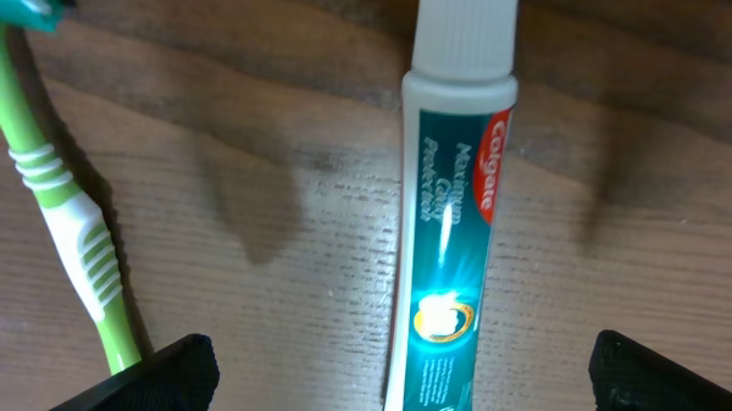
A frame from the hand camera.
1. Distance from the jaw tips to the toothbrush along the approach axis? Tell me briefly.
It's 0.7 in.
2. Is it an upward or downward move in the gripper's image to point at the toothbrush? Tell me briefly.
Up, in the image.
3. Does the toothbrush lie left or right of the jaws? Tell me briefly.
Left, judging by the image.
